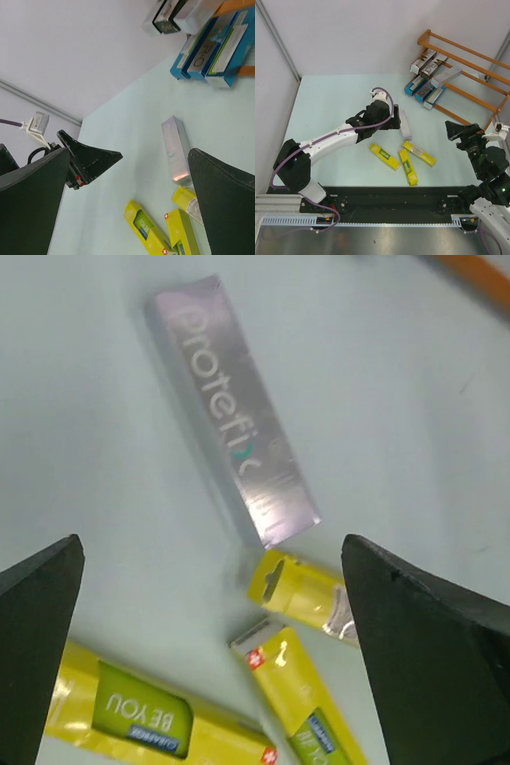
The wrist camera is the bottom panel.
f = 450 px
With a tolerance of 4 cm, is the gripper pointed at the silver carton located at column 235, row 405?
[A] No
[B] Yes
A
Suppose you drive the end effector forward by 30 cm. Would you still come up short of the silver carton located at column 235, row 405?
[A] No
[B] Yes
A
